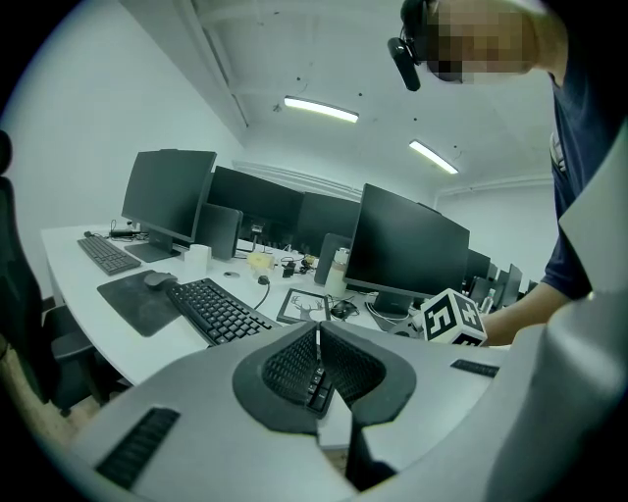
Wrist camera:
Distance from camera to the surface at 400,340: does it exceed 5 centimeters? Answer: Yep.
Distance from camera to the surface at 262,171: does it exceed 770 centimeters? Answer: Nope.
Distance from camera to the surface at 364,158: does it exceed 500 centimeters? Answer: Nope.
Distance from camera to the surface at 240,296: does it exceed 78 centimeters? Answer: Nope.
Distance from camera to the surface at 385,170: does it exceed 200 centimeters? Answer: Yep.
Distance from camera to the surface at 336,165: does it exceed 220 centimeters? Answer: Yep.
